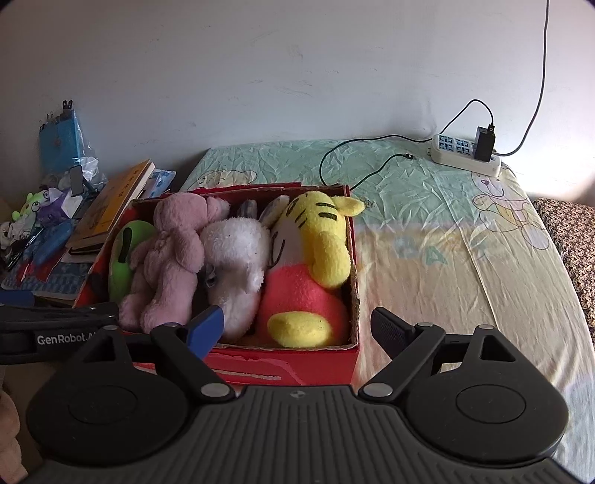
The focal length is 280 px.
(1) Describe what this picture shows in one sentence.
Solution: A black gripper faces a red box packed with plush toys on a cloth-covered surface, with a white power strip near the wall and assorted clutter to the left.
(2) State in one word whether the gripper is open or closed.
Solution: Open
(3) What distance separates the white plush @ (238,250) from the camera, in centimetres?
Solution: 23.4 cm
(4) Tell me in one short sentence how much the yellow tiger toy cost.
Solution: The photo can't show what the tiger toy cost.
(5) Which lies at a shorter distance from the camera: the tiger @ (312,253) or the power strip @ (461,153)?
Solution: the tiger
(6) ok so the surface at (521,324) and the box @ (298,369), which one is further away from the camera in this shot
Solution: the surface at (521,324)
